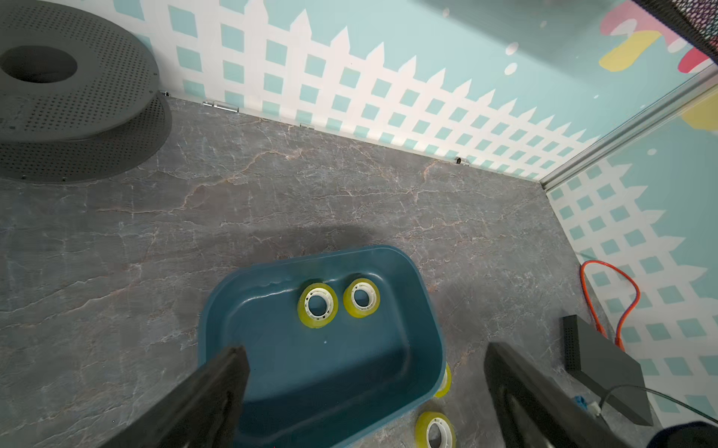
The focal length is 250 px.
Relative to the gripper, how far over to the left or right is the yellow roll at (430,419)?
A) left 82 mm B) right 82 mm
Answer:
B)
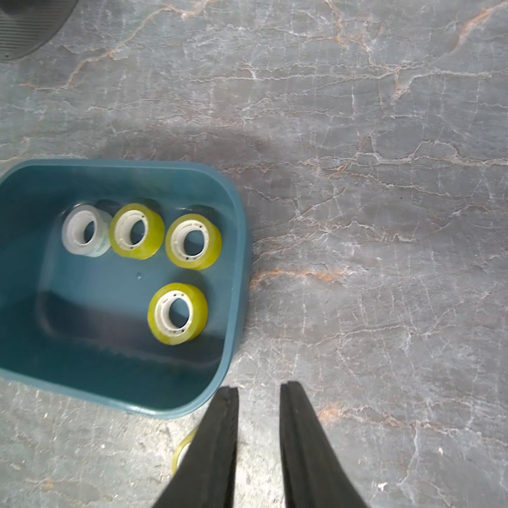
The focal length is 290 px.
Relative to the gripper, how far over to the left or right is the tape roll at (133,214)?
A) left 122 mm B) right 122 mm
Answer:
A)
